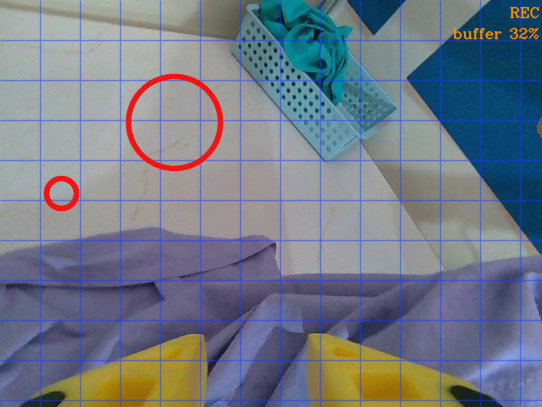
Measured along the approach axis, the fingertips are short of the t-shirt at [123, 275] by 20.7 cm.
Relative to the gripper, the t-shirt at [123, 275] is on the left.
